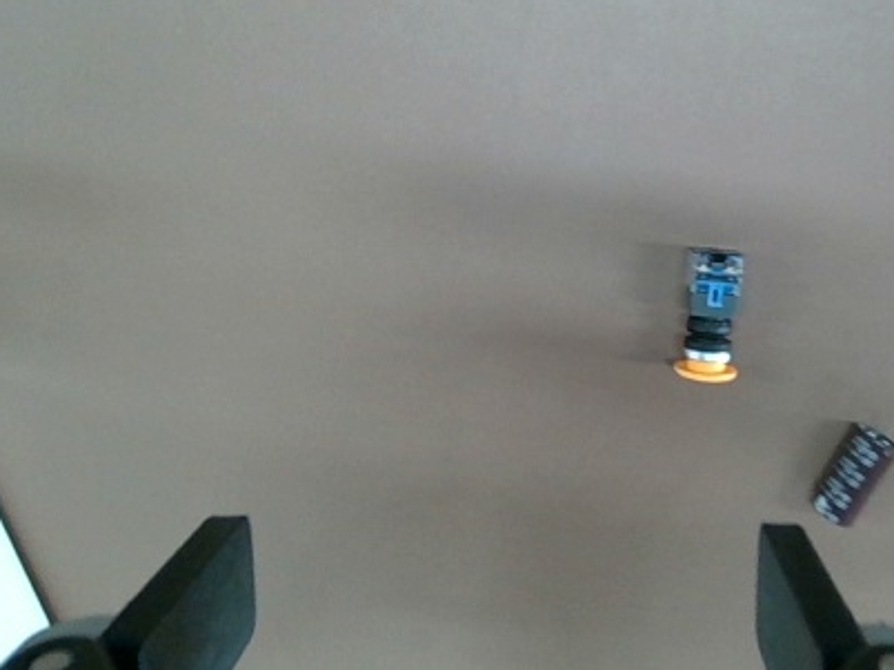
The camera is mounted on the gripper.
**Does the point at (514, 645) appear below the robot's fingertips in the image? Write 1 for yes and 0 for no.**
1

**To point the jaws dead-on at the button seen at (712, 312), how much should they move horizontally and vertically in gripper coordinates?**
right by 10.0 centimeters and down by 3.2 centimeters

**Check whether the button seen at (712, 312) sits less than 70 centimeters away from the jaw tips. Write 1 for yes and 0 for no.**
1

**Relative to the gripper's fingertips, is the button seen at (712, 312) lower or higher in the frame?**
higher

